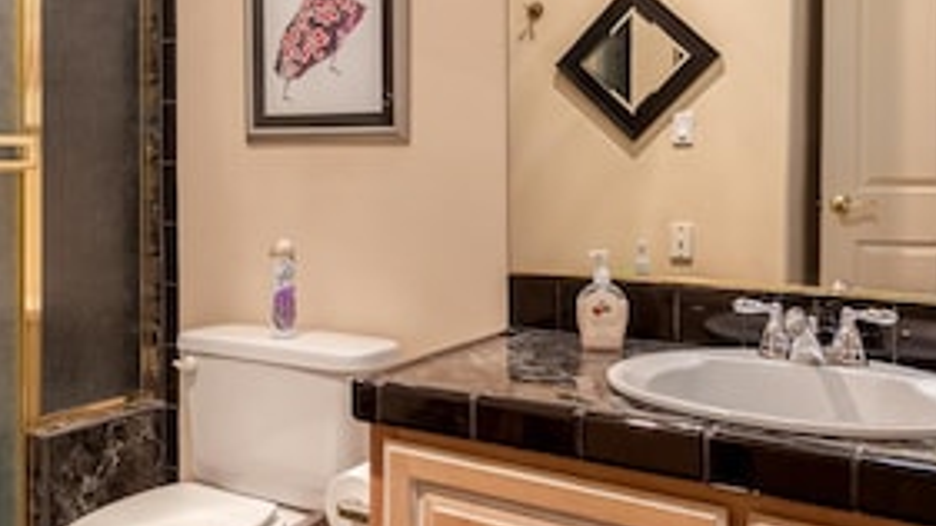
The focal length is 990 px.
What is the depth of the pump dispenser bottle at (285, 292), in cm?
221.3
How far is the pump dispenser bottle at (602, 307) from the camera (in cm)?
172.4
